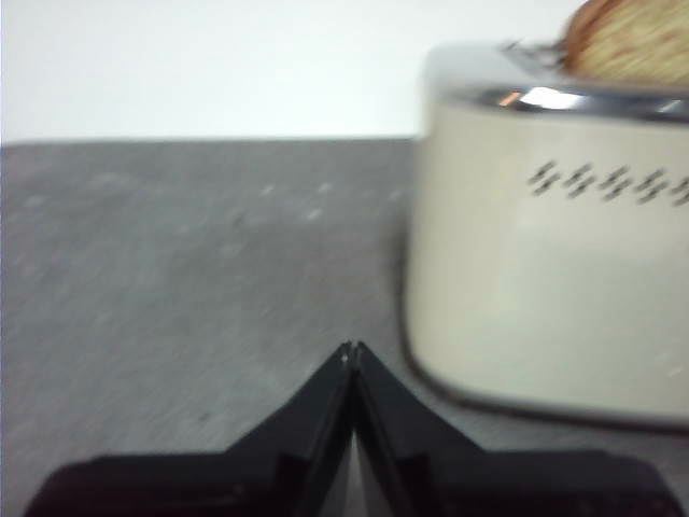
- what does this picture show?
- a cream toaster with bread sticking out of the top sits on a speckled grey surface, with a black gripper at the bottom of the view.
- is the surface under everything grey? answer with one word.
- yes
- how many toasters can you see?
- just one
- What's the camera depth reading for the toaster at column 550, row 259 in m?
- The distance from the camera to the toaster at column 550, row 259 is 0.210m.
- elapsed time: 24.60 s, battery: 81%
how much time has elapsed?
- 24.60 seconds have elapsed.
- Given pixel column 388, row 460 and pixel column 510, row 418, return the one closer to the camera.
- Comparing how far pixel column 388, row 460 and pixel column 510, row 418 are from the camera, the nearer is pixel column 388, row 460.
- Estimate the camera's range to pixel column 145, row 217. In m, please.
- Pixel column 145, row 217 has a depth from the camera of 0.482m.
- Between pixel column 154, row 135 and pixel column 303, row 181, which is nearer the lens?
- Measured from the camera, the closer of pixel column 303, row 181 and pixel column 154, row 135 is pixel column 303, row 181.
